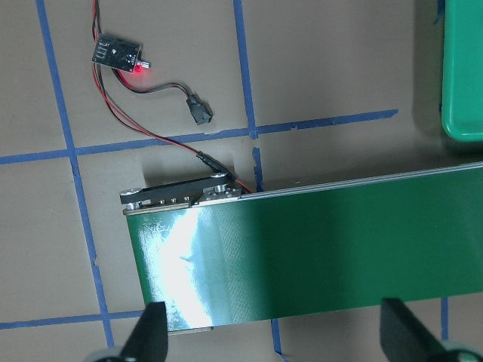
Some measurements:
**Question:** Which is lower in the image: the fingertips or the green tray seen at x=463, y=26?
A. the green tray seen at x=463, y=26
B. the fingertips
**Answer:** B.

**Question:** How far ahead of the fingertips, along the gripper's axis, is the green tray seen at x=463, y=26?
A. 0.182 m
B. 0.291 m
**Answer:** B.

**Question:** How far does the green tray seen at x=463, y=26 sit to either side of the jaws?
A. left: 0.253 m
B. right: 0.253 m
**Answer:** B.

